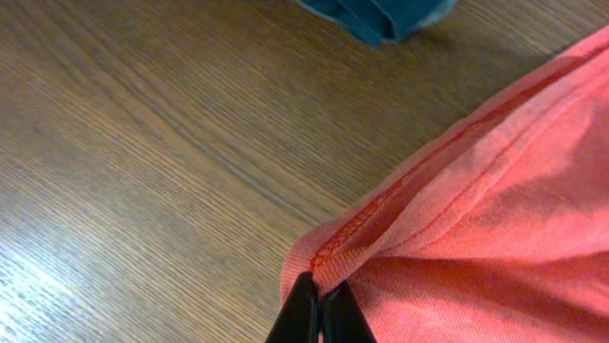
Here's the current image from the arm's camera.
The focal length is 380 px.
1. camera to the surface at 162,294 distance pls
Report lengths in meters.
0.217
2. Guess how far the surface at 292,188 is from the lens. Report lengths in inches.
8.6
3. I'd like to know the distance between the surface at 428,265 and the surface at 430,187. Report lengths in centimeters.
4.3
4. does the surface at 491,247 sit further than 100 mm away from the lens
yes
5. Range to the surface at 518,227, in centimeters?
20.0
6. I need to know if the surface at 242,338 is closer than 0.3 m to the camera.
yes
